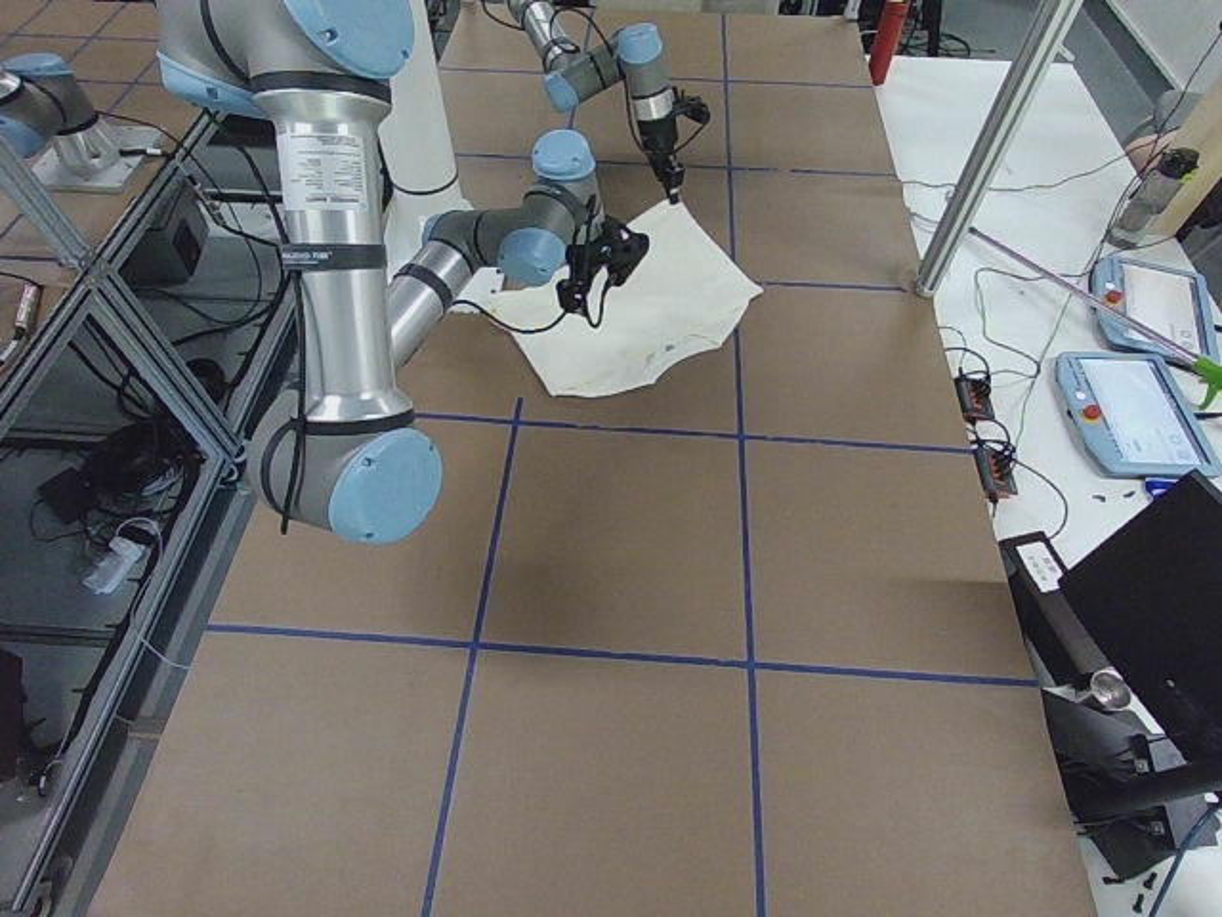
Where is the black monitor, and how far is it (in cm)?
(1150, 595), 86.5 cm
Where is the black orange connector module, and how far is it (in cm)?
(974, 390), 137.7 cm
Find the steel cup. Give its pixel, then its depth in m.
(1110, 688), 1.064 m
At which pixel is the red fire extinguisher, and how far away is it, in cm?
(888, 35), 200.7 cm
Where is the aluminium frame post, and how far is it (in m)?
(999, 144), 1.156 m
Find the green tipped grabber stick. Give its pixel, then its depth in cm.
(1209, 371), 134.7 cm
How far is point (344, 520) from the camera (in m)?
0.656
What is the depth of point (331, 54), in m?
0.567
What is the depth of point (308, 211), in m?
0.613
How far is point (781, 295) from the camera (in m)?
1.446
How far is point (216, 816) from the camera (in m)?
0.894
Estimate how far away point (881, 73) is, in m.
2.105
